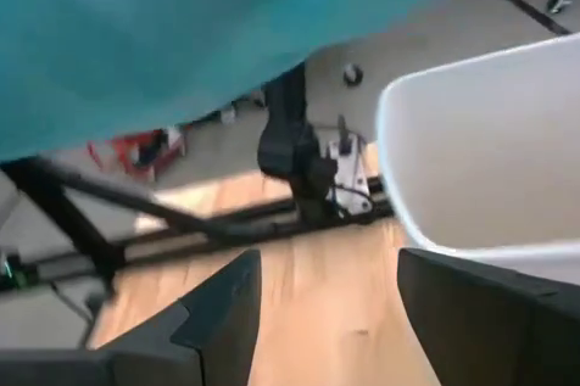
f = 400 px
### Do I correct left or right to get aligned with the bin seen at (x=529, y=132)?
right

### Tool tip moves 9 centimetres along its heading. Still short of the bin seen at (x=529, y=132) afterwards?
yes

